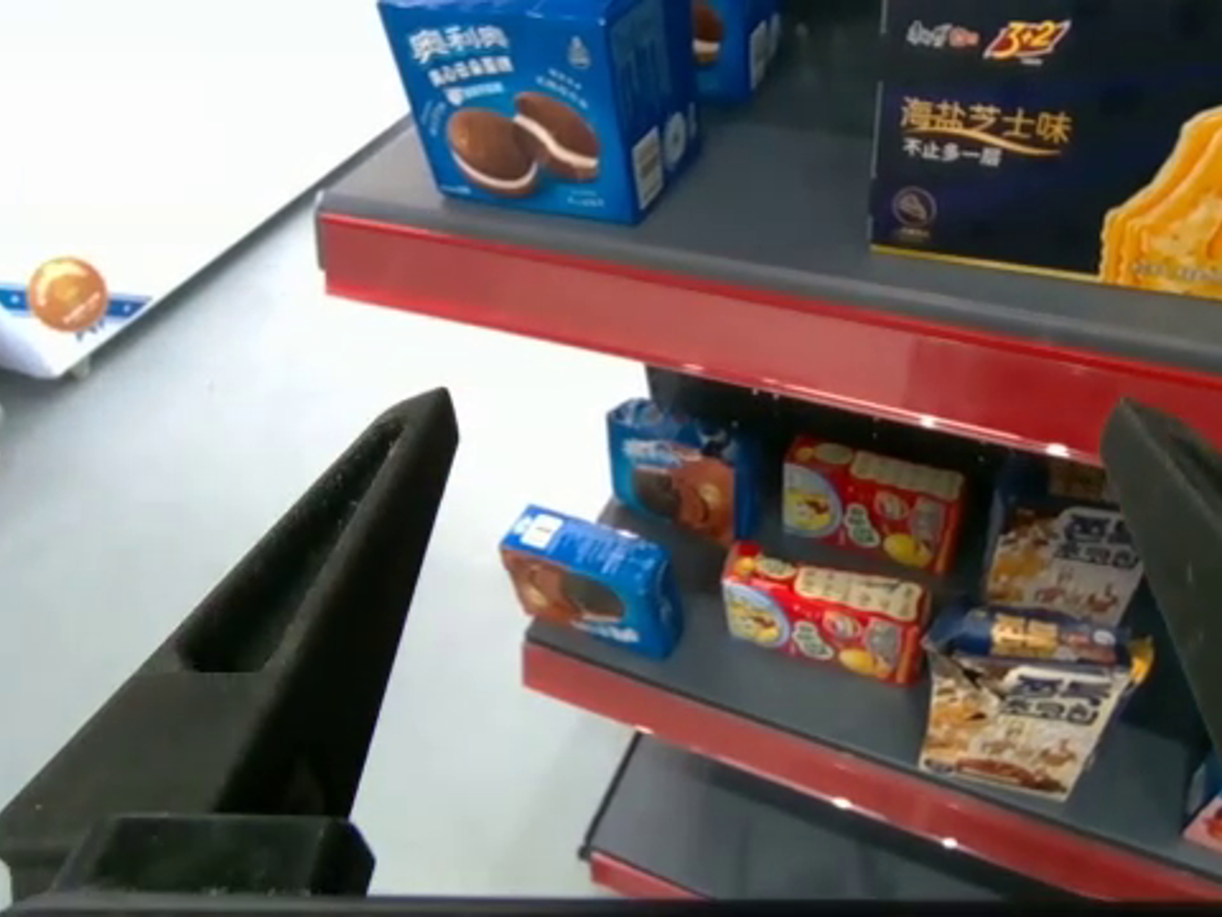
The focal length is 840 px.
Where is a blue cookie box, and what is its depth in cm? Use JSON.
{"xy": [591, 52], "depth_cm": 31.3}
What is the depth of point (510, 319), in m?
0.371
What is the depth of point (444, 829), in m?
1.023
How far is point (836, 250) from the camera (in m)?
0.334
